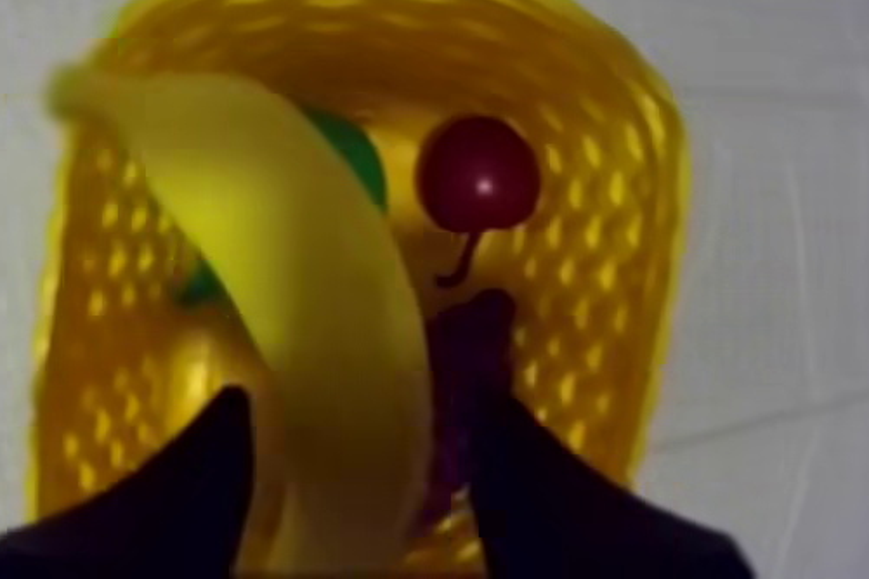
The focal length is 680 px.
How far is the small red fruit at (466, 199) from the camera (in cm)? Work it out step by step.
Real size ~ 4.3 cm
Endpoints: (425, 208), (540, 184)
Size in pixels = sqrt((540 - 425)**2 + (208 - 184)**2) = 117 px
Depth = focal length * real size / size in pixels = 680 * 4.3 / 117 = 25.0 cm
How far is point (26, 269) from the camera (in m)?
0.252
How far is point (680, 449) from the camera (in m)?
0.300
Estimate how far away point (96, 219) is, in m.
0.165
